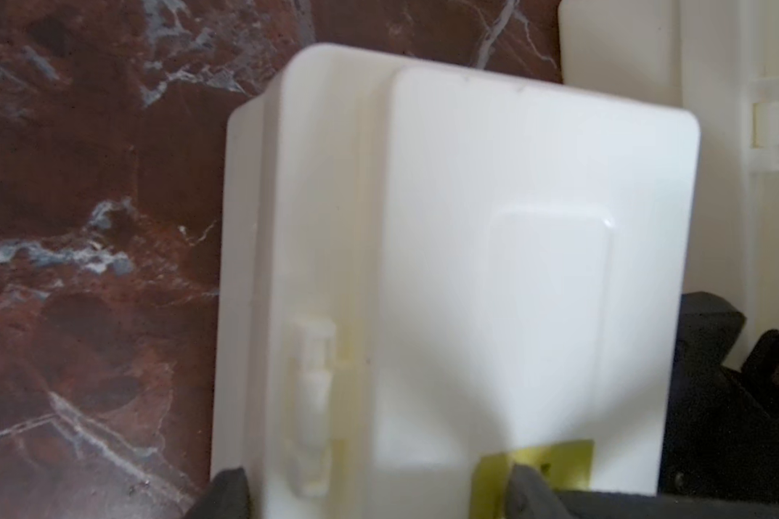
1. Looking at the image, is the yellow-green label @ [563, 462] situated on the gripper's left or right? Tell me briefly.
right
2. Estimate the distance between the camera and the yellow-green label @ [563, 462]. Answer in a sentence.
It's roughly 4 in from the lens.
